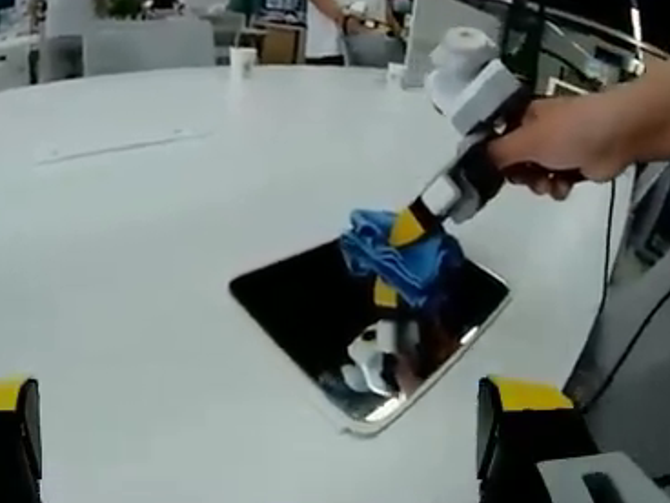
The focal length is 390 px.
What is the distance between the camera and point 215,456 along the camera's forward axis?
191mm

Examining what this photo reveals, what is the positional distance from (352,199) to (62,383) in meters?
0.379

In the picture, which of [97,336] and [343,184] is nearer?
[97,336]

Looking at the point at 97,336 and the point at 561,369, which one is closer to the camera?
the point at 97,336

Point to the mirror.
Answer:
(339, 305)

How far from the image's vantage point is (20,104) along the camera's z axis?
0.679 metres

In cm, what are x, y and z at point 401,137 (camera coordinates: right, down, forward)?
(14.2, -22.8, 76.2)

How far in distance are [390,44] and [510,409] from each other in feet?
6.460

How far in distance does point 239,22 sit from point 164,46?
2.776 m

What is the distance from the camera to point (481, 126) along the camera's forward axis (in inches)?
10.74

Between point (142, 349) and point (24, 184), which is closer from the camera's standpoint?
point (142, 349)

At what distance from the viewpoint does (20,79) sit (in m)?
1.964

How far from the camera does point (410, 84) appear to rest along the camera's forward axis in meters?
1.314

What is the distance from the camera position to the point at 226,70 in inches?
43.76

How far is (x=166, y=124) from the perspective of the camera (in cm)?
61.0

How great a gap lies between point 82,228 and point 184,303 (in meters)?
0.160

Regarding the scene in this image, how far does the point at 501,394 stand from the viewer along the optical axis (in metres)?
0.100

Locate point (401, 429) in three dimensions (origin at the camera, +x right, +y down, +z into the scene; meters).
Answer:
(0.047, 0.114, 0.230)
